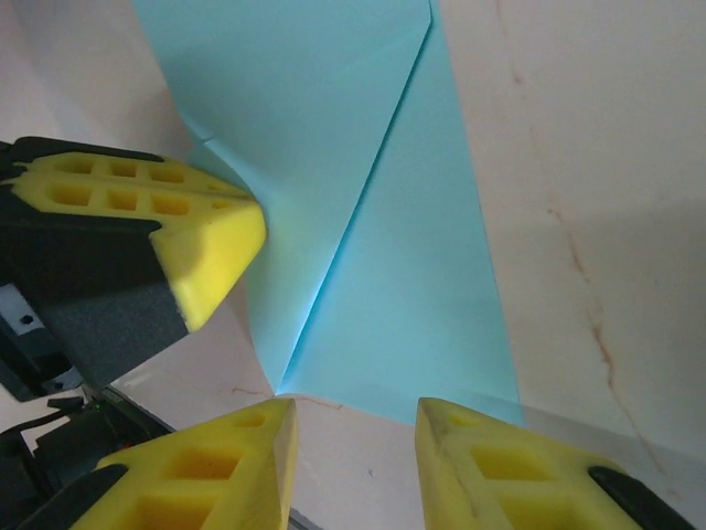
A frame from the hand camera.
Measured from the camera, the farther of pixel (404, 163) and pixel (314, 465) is pixel (314, 465).
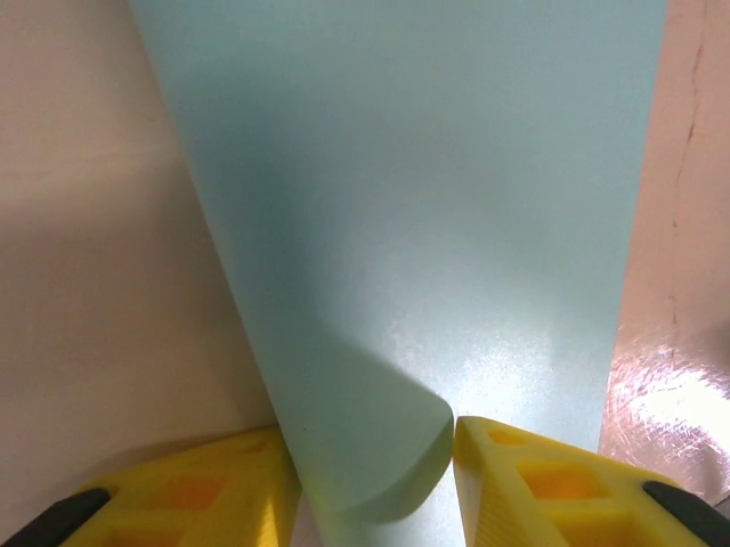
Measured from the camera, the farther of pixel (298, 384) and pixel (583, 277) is pixel (583, 277).
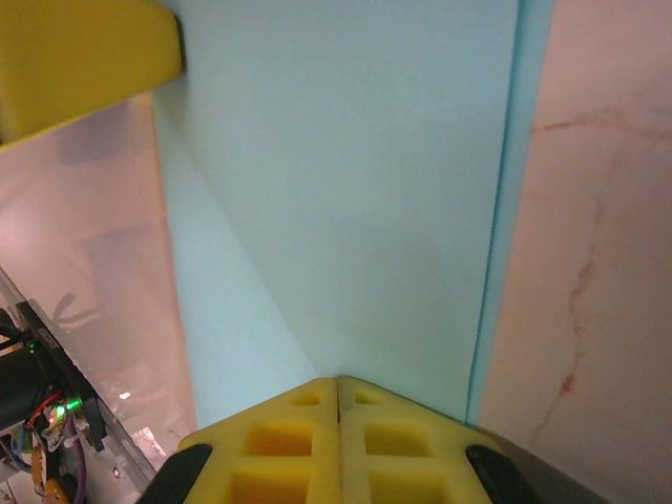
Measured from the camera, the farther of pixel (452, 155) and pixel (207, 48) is pixel (207, 48).
